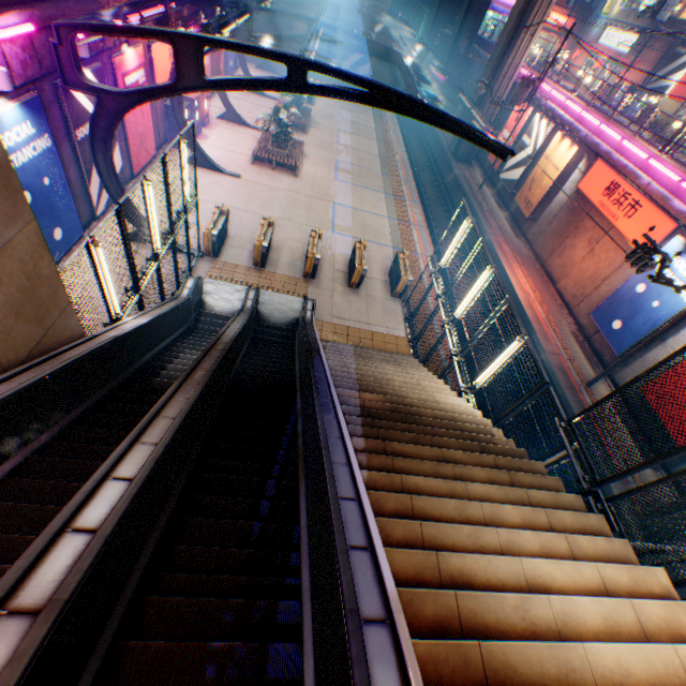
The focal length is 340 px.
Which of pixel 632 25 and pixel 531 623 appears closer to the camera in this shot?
pixel 531 623

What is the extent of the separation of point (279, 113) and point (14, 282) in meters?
18.4

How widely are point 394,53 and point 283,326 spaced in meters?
12.5

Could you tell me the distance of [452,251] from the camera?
1184cm

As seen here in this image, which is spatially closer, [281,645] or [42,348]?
[281,645]

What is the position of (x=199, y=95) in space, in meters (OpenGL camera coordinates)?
(-7.93, 13.69, -19.00)

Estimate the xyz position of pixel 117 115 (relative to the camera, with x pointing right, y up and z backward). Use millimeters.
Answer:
(-6599, 6661, -10031)

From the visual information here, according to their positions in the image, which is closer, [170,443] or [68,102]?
[170,443]

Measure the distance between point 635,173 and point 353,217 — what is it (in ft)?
43.6

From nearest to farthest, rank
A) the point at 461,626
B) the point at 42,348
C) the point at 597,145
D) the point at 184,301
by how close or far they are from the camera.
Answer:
the point at 461,626
the point at 42,348
the point at 184,301
the point at 597,145

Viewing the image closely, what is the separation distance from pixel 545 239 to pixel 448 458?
2023 centimetres

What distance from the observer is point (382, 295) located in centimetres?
1517

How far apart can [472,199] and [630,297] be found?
1420 centimetres

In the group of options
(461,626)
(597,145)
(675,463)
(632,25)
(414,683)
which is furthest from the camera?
(632,25)

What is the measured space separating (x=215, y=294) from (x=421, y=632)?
1183cm

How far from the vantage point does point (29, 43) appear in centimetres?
885

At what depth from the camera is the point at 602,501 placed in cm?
523

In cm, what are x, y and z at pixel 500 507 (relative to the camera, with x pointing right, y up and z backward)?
(215, -225, -469)

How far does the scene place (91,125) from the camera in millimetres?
10188

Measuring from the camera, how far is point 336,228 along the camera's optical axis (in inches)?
697

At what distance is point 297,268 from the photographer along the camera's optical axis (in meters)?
14.8

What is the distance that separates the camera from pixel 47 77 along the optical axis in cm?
969

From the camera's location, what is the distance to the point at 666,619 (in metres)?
3.59
